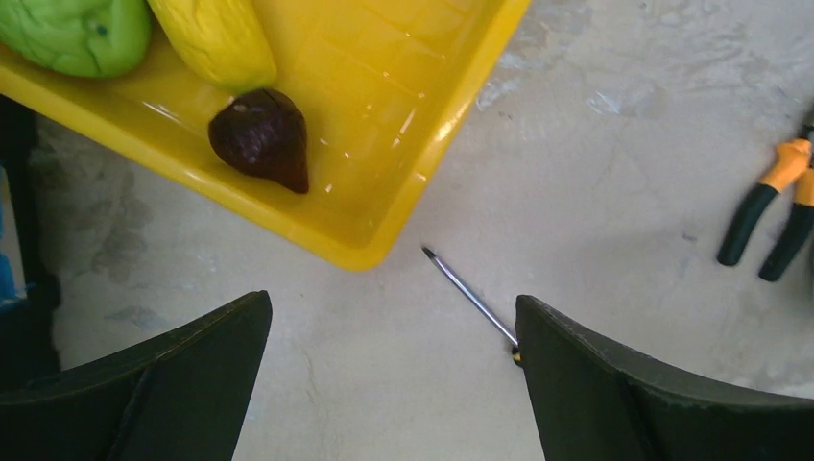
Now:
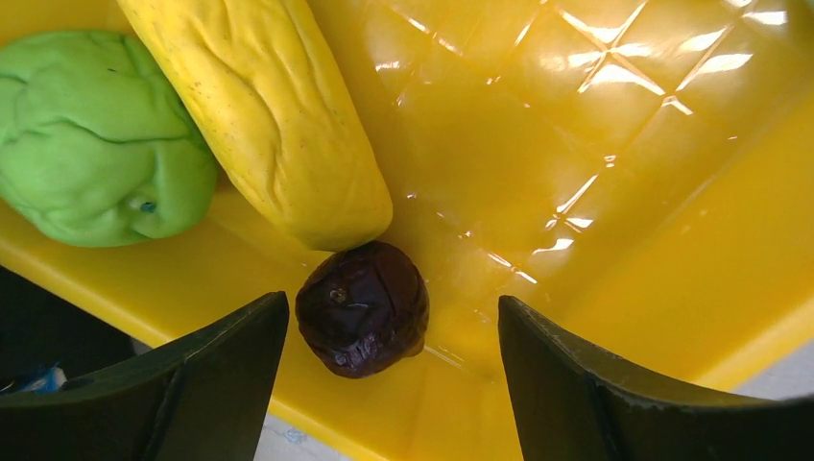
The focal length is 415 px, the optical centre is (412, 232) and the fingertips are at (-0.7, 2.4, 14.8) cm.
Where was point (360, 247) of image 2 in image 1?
[254, 86]
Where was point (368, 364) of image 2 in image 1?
[264, 147]
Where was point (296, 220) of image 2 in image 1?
[210, 39]
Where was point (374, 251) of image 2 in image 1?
[264, 87]
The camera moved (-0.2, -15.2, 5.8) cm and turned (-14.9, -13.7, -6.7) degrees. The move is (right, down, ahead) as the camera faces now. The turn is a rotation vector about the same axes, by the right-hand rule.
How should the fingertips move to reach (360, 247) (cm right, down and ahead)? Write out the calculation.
Same point in image 1: (254, 86)
Lens distortion: small
Corrected for the turn = (254, 86) rotated by (14.9, 13.7, 6.7) degrees = (372, -51)
Shift in y = -51 - 247 = -298 px
Pixels from centre = -51 - 232 = -283 px
Depth = (focal length * move down - pixels from centre * move ahead) / shift = (415 * (-15.2) - (-283) * 5.8) / (-298) = (-6308 - (-1641.4)) / (-298) = -4666.6 / (-298) = 15.7 cm
Right of the camera = (x - centre x) * depth / focal length = (360 - 412) * 15.7 / 415 = -2.0 cm
Down from the camera = (y - centre y) * depth / focal length = (247 - 232) * 15.7 / 415 = 0.6 cm
From the fingertips = (right, down, depth) - fingertips = (-2.0, 0.6, 15.7) - (-0.7, 2.4, 14.8) = (-1.3, -1.8, 0.9) cm
Between the fingers? no
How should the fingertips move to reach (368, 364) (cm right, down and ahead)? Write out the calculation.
Same point in image 1: (264, 147)
Lens distortion: small
Corrected for the turn = (264, 147) rotated by (14.9, 13.7, 6.7) degrees = (378, 21)
Shift in y = 21 - 364 = -343 px
Pixels from centre = 21 - 232 = -211 px
Depth = (focal length * move down - pixels from centre * move ahead) / shift = (415 * (-15.2) - (-211) * 5.8) / (-343) = (-6308 - (-1223.8)) / (-343) = -5084.2 / (-343) = 14.8 cm
Right of the camera = (x - centre x) * depth / focal length = (368 - 412) * 14.8 / 415 = -1.6 cm
Down from the camera = (y - centre y) * depth / focal length = (364 - 232) * 14.8 / 415 = 4.7 cm
From the fingertips = (right, down, depth) - fingertips = (-1.6, 4.7, 14.8) - (-0.7, 2.4, 14.8) = (-0.9, 2.3, 0.0) cm
Between the fingers? maybe
